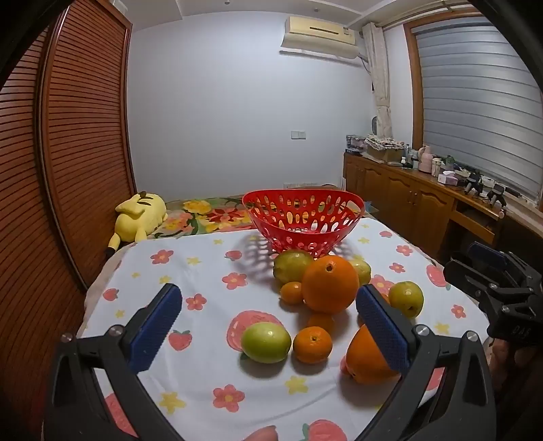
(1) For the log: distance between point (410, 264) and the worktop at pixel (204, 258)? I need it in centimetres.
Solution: Approx. 43.2cm.
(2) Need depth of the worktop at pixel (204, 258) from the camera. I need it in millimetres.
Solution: Approx. 407mm.
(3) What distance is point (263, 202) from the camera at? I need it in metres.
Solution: Approx. 0.484m.
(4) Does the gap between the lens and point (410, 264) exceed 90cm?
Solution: No.
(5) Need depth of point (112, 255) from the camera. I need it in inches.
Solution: Approx. 29.3in.
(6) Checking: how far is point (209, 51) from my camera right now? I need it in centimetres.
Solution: Approx. 150.5cm.
